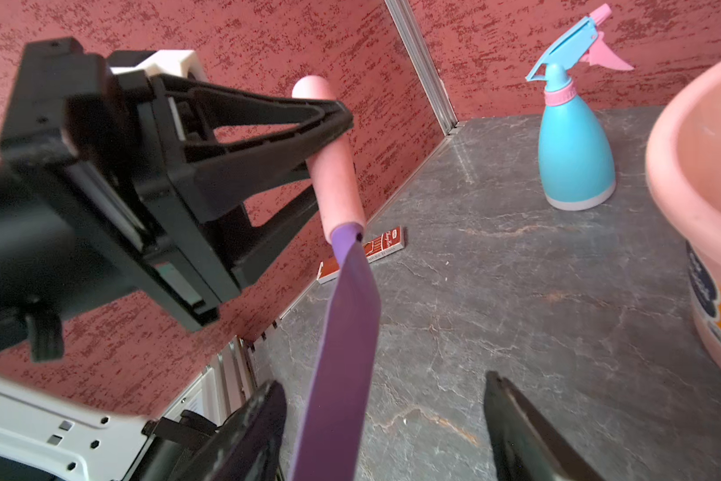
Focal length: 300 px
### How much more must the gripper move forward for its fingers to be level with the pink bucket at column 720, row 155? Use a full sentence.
Along where the gripper points, the separation between its tips and the pink bucket at column 720, row 155 is 13.4 cm.

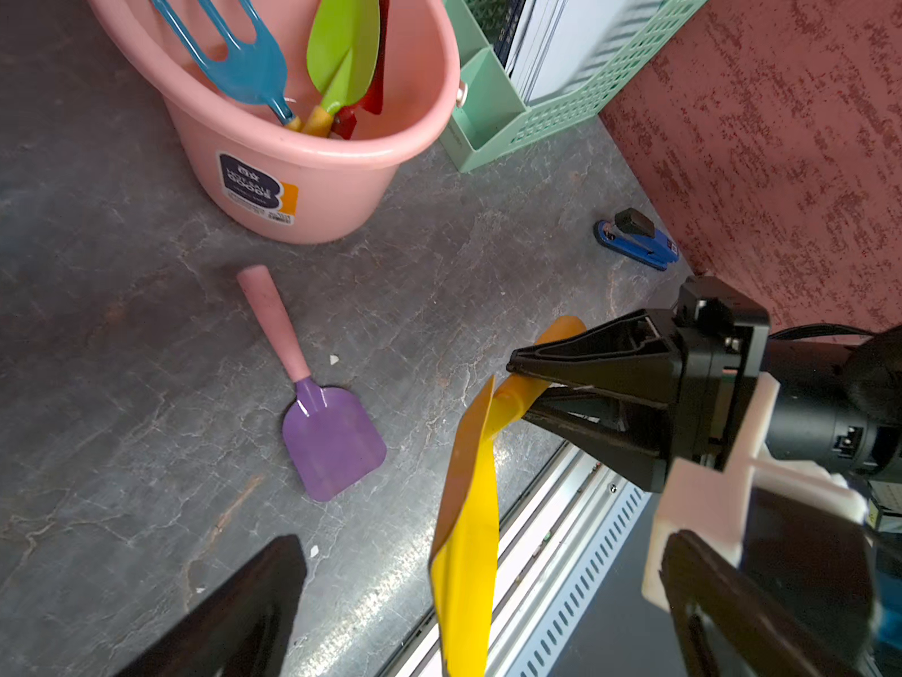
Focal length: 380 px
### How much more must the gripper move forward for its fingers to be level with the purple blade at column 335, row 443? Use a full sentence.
Along where the gripper points, the separation between its tips and the purple blade at column 335, row 443 is 20.8 cm.

